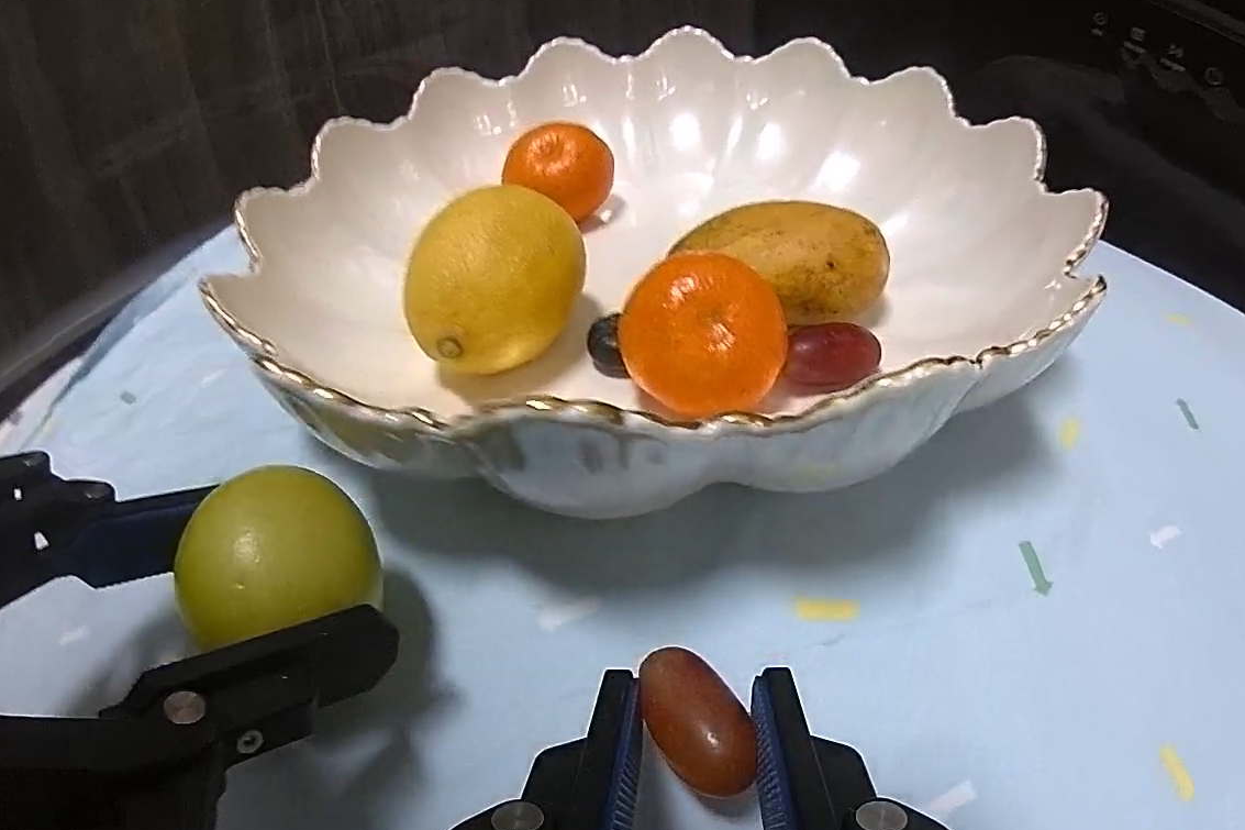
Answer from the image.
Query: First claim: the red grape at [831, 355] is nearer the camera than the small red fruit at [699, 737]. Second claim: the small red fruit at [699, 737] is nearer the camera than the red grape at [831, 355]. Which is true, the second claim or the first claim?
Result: the second claim
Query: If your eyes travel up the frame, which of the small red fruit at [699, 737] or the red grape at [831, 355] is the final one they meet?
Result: the red grape
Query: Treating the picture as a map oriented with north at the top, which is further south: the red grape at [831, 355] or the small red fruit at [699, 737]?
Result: the small red fruit
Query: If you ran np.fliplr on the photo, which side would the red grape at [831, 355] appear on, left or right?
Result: left
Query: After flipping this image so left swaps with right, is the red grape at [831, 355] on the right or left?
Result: left
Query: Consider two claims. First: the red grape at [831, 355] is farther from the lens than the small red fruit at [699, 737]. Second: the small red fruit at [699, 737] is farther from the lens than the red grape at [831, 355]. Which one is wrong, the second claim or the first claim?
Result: the second claim
